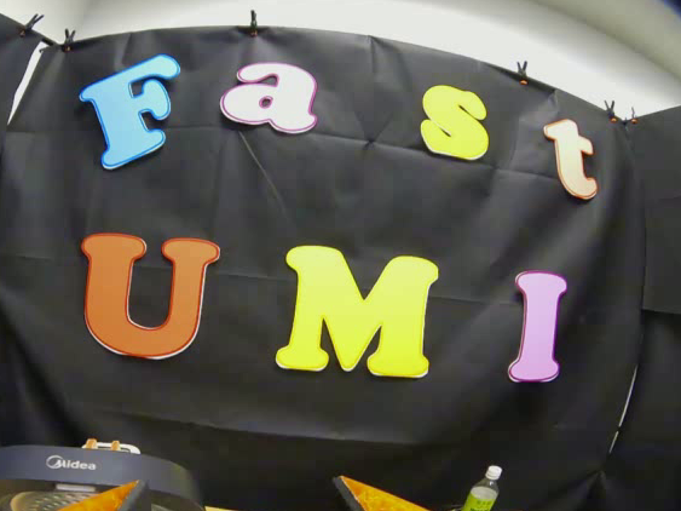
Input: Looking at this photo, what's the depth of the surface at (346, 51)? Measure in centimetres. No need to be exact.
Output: Approx. 88 cm
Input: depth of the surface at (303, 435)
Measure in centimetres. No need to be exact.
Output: Approx. 72 cm
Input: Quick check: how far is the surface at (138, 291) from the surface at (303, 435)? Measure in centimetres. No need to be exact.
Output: Approx. 50 cm
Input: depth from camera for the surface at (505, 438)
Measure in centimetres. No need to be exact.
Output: Approx. 74 cm
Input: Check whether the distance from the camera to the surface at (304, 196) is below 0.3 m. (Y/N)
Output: N
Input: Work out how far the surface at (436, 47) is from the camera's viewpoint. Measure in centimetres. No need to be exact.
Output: Approx. 93 cm
